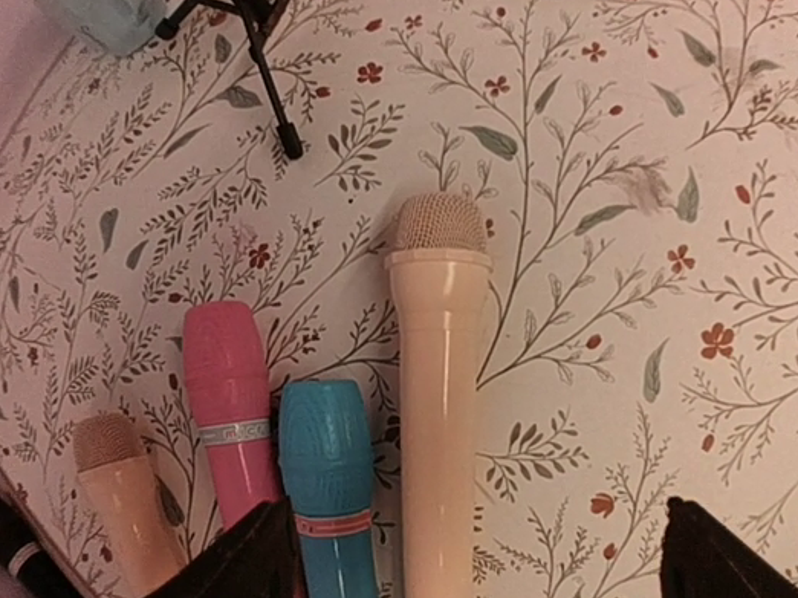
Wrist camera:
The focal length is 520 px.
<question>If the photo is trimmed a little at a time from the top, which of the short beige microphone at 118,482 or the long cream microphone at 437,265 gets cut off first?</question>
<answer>the long cream microphone</answer>
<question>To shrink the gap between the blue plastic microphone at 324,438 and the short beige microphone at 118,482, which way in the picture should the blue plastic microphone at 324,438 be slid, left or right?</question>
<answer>left</answer>
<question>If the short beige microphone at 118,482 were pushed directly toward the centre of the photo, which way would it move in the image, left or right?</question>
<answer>right</answer>
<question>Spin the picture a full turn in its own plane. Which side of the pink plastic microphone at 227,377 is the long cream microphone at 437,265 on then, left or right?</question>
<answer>right</answer>
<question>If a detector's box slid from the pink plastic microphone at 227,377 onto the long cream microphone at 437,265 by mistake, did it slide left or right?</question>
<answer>right</answer>
